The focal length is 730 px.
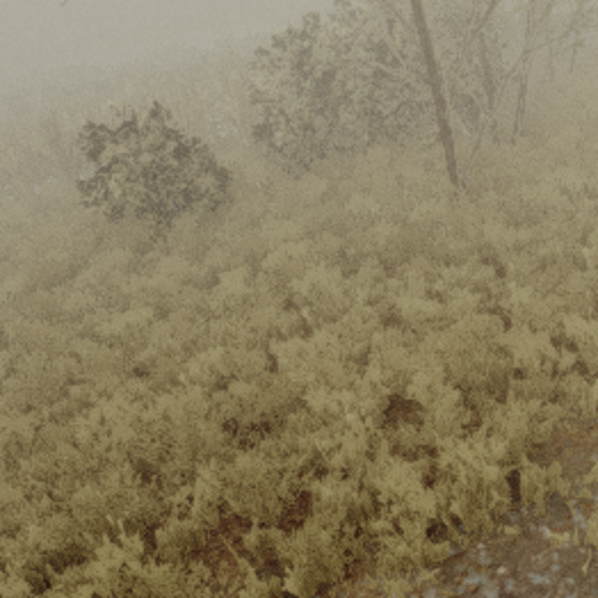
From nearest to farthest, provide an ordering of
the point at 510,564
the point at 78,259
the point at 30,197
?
the point at 510,564 → the point at 78,259 → the point at 30,197

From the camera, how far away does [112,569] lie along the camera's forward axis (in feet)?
17.6

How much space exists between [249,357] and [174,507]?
1934 mm

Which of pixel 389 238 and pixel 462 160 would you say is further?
pixel 462 160

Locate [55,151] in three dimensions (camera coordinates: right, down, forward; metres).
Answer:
(-5.94, -3.78, 19.12)

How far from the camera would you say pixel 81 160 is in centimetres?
1911

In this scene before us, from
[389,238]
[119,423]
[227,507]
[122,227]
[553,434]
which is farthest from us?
[122,227]

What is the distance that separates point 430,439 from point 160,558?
2351mm

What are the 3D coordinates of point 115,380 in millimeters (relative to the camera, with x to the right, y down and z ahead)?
(-1906, 831, 8264)

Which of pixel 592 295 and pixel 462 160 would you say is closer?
pixel 592 295

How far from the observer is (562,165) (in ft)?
35.3

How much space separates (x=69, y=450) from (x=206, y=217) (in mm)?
6637

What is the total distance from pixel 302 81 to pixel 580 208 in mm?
6631

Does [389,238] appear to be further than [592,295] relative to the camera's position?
Yes

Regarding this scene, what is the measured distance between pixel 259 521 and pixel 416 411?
1674mm

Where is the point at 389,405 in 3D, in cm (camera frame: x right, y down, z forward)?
(91, 100, 708)

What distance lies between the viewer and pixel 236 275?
9889 millimetres

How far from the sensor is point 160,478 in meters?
7.01

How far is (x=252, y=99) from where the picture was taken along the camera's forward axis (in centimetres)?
1428

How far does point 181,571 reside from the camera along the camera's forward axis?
19.5 feet

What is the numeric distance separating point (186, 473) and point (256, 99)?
934 centimetres

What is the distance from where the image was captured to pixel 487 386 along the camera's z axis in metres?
6.66

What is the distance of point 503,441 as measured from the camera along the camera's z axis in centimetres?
552
